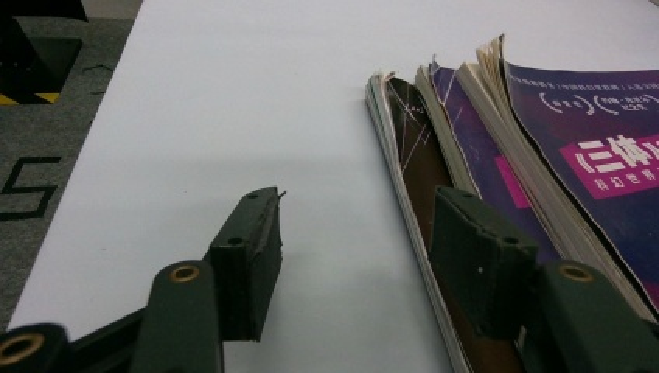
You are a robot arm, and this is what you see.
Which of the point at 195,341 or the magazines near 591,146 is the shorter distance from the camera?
The point at 195,341
